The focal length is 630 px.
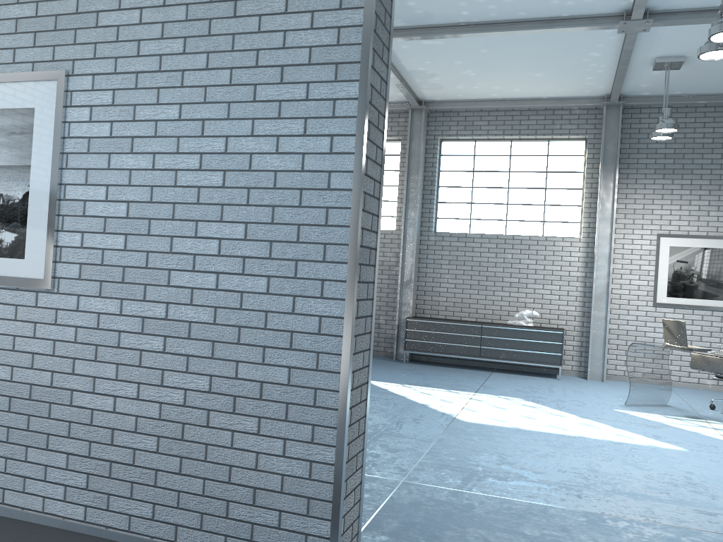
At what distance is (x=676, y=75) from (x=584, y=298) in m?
3.19

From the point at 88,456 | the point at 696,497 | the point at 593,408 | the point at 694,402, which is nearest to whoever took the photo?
the point at 88,456

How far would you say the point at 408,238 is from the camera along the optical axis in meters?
9.65

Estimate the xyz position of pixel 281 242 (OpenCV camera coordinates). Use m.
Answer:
(-0.32, -0.12, 2.54)

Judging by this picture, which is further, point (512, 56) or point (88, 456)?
point (512, 56)

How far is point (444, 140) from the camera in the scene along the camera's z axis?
9898 mm

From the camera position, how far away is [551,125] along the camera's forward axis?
9259 mm

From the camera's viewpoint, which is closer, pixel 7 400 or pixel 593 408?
pixel 7 400

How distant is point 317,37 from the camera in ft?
8.25

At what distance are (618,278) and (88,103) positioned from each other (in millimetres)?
7857

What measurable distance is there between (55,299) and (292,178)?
128 centimetres

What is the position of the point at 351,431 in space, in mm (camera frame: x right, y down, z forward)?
(-41, 646, 2518)

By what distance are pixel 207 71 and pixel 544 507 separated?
2924 millimetres

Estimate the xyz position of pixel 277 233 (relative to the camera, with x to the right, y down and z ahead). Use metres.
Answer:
(-0.34, -0.15, 2.54)

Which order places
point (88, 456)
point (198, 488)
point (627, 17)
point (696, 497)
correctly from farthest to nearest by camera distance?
point (627, 17)
point (696, 497)
point (88, 456)
point (198, 488)

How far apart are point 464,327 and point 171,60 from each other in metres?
6.96

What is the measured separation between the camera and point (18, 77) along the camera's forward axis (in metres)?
2.96

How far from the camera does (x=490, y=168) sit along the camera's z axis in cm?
972

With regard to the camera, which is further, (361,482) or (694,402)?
(694,402)

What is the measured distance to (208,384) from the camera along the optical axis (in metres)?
2.62

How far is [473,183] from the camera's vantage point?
977cm

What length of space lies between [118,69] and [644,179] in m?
7.92

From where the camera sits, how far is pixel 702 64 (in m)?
7.38
